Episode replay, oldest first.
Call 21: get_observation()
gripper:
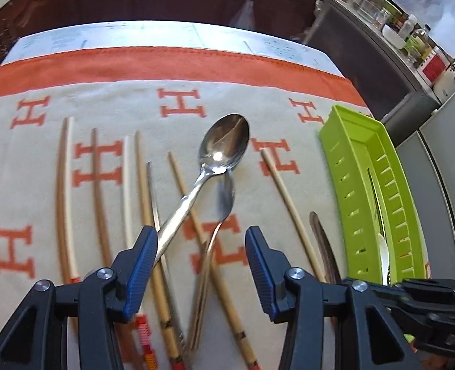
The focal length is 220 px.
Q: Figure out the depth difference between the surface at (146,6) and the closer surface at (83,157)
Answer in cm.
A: 42.4 cm, approximately.
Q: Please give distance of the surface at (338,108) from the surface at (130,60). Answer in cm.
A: It's about 26.6 cm.
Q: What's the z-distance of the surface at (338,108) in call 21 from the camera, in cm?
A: I'd estimate 24.3 cm.
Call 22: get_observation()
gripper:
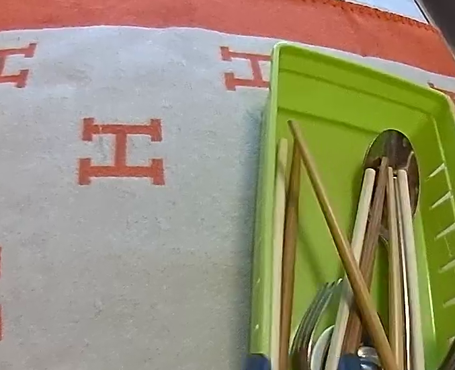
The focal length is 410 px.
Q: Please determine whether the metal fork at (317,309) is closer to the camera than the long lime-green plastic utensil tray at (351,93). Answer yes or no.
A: Yes.
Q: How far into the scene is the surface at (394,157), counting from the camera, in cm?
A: I'd say 22.0 cm.
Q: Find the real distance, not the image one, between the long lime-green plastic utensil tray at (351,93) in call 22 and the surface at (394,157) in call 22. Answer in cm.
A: Around 4.8 cm, point to point.
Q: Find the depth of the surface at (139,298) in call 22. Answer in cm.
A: The depth is 18.0 cm.
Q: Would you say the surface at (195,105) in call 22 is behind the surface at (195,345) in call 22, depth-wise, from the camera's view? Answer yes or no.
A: Yes.
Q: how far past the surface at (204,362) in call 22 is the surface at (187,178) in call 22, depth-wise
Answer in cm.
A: By about 4.9 cm.
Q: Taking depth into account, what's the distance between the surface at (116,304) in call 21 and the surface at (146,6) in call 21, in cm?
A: Best guess: 90.7 cm.
